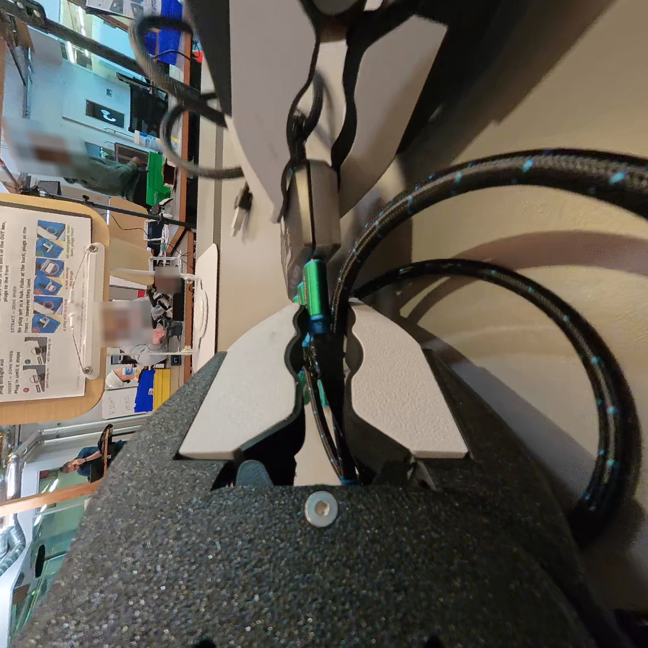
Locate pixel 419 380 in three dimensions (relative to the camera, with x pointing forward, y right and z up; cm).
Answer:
(8.2, 2.9, -1.7)

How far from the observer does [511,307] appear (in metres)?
0.102

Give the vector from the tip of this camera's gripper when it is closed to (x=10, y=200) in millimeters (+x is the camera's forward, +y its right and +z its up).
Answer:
(257, -461, 172)

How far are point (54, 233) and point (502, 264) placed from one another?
585 millimetres

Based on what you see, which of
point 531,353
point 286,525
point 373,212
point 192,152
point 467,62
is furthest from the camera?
point 192,152

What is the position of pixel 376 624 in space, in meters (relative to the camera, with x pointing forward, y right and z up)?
(0.038, 0.007, -0.042)

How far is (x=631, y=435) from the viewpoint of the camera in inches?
2.98

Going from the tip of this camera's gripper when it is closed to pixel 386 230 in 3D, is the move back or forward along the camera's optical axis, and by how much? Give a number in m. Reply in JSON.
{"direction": "back", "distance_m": 0.047}

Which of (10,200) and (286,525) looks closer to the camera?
(286,525)

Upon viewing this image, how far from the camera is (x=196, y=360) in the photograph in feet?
1.683

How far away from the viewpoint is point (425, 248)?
0.133 meters

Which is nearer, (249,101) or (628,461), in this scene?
(628,461)

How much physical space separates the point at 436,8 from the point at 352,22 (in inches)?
1.18

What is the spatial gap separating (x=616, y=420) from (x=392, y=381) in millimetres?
63

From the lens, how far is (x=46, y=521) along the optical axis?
486.5cm

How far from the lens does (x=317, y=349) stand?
12.2cm

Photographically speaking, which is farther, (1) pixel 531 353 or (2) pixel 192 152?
(2) pixel 192 152

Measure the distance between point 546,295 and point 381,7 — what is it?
4.37 inches

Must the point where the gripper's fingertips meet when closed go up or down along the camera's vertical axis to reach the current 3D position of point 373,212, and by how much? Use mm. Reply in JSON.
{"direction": "up", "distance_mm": 56}

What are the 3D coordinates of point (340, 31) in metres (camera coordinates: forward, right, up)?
(0.103, 0.006, 0.111)

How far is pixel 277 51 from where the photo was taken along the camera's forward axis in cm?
8.8

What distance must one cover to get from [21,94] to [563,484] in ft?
27.826

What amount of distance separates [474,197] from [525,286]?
0.147 feet

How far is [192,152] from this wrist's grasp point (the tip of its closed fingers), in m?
2.071

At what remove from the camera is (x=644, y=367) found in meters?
0.075

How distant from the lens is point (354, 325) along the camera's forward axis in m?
0.106

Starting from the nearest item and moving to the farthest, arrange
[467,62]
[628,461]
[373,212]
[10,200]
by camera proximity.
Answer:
1. [628,461]
2. [467,62]
3. [373,212]
4. [10,200]
